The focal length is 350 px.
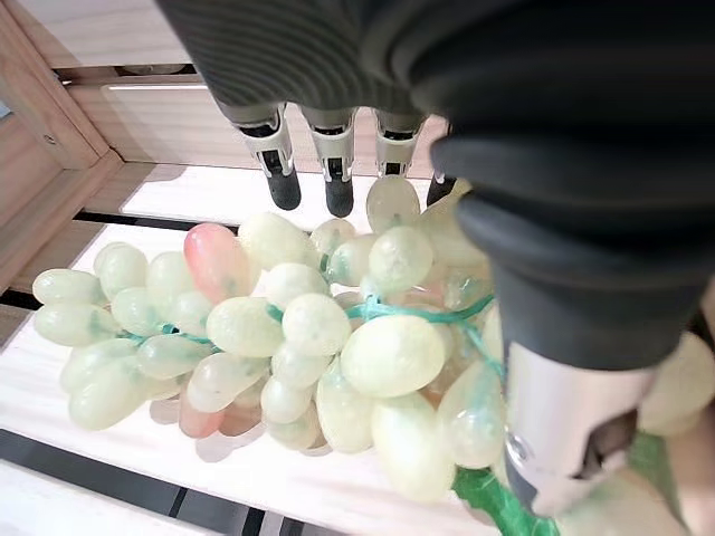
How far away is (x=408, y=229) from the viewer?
11.6 centimetres

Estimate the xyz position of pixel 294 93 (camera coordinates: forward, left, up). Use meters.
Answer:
(0.083, 0.017, 0.047)

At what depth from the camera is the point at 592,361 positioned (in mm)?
57

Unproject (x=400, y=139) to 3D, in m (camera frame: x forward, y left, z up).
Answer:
(0.149, -0.015, 0.064)

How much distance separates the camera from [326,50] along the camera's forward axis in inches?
2.65

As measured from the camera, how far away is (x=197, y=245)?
0.417 ft

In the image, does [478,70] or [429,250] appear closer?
[478,70]

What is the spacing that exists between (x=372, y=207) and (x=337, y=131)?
0.033 meters

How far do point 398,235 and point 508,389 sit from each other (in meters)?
0.061

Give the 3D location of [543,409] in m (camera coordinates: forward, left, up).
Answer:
(0.066, -0.033, -0.022)

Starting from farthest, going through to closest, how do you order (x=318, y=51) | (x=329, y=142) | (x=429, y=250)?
(x=329, y=142) → (x=429, y=250) → (x=318, y=51)

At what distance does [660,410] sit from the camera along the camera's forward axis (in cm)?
8.4

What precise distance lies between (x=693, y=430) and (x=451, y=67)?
0.099 m

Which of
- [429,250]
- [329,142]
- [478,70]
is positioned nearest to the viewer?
[478,70]

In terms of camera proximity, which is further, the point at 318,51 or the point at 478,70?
the point at 318,51

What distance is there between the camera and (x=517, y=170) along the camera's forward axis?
5.1 centimetres

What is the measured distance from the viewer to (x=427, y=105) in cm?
6.1

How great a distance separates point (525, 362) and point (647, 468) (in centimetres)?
5.4

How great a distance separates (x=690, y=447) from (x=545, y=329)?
0.061 m

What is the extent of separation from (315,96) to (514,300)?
64 millimetres

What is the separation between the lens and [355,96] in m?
0.081

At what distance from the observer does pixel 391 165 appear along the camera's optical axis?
16.2 centimetres

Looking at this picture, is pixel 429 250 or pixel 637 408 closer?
pixel 637 408
